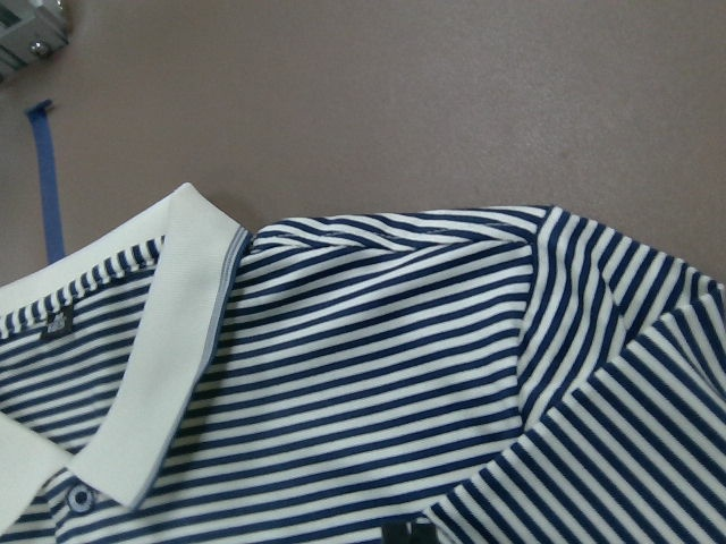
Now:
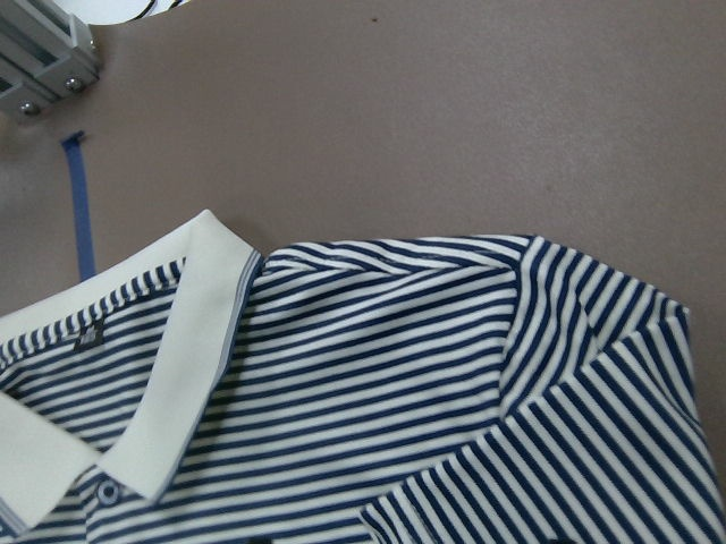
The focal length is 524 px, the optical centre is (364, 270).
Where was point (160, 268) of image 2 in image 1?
[136, 247]
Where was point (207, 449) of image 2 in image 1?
[191, 448]
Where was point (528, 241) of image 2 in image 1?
[544, 212]
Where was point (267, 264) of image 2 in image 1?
[255, 242]
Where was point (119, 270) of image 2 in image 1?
[91, 250]
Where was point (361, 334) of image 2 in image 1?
[361, 318]
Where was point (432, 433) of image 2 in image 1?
[443, 425]
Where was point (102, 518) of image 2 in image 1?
[74, 528]
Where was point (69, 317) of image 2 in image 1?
[35, 304]
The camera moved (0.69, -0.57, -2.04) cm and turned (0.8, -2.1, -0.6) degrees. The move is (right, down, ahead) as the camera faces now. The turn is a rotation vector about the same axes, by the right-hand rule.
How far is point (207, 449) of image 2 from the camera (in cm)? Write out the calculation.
Match in image 1: (191, 448)
Lens distortion: small
Corrected for the turn = (191, 448) rotated by (-0.8, 2.1, 0.6) degrees = (209, 452)
Disparity in y = 452 - 449 = 3 px, too small to triangulate
Depth: about 22.2 cm
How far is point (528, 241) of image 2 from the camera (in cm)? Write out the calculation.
Match in image 1: (544, 212)
Lens distortion: small
Corrected for the turn = (544, 212) rotated by (-0.8, 2.1, 0.6) degrees = (566, 221)
Disparity in x = 566 - 528 = 38 px
Pixels from centre = 566 - 364 = 202 px
Depth = (focal length * move right - pixels from centre * move ahead) / disparity = (524 * 0.69 - 202 * (-2.04)) / 38 = (361.56 - (-412.08)) / 38 = 773.64 / 38 = 20.4 cm
